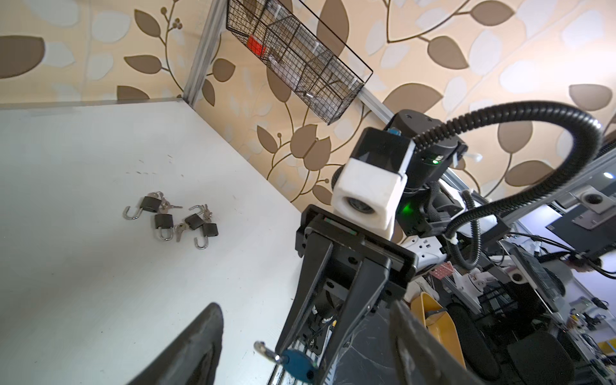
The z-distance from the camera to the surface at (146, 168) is 518 millimeters.
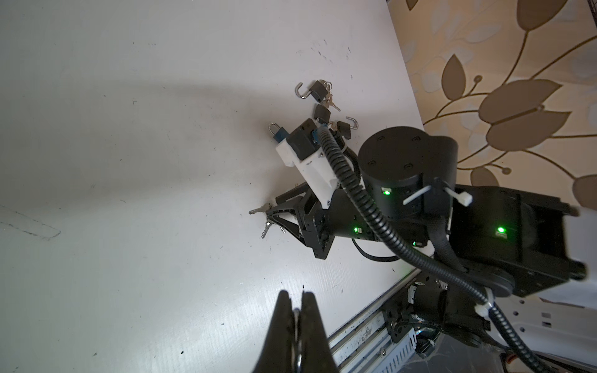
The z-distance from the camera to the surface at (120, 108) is 258 millimeters.
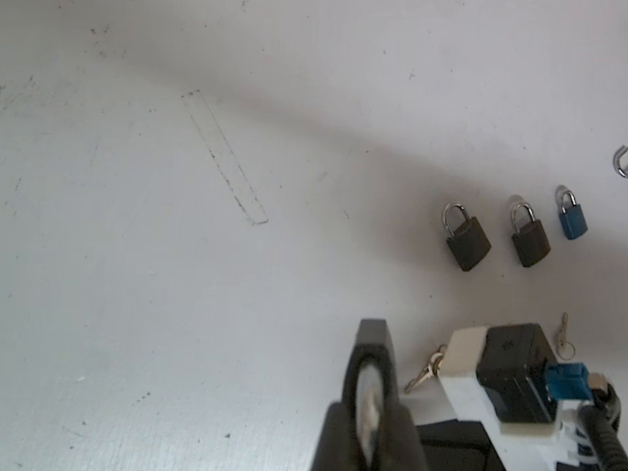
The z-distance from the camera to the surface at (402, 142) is 350 millimeters.
